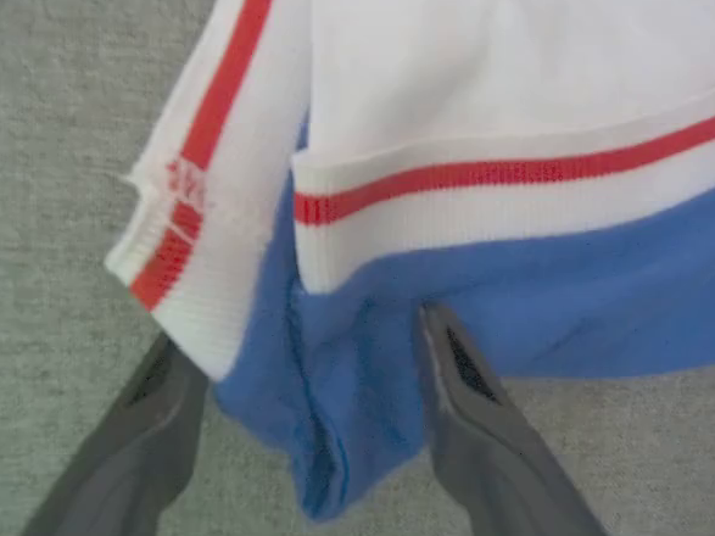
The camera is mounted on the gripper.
The distance between the lens and the spot at pixel 556,93 is 11 cm.
Measured from the camera, the spot at pixel 680,423 sits behind the spot at pixel 167,470 by 6 cm.
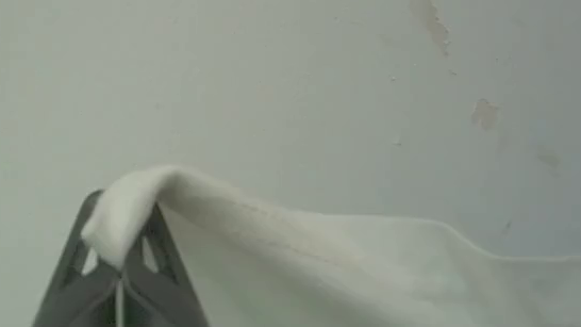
The distance between the lens and the spot at pixel 138,133 is 24 cm.
Measured from the camera, the spot at pixel 561,30 sits behind the spot at pixel 331,64 by 6 cm.
